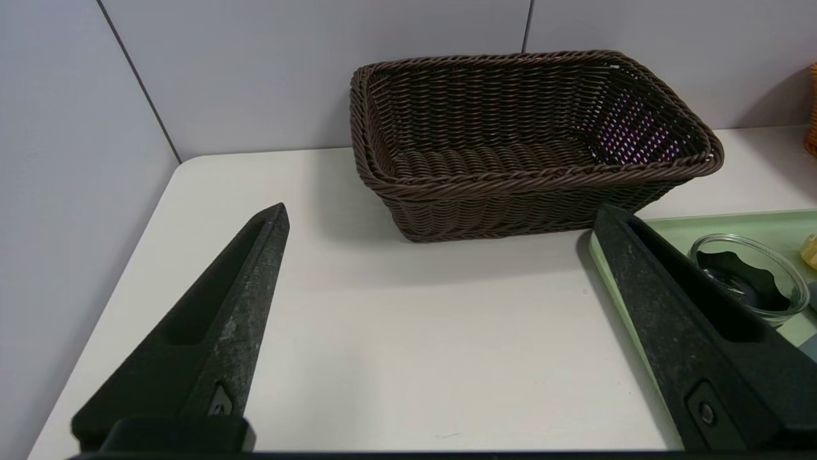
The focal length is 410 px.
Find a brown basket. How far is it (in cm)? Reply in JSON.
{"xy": [530, 141], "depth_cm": 48.6}
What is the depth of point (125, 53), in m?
0.41
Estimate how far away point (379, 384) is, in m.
0.30
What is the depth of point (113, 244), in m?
0.38
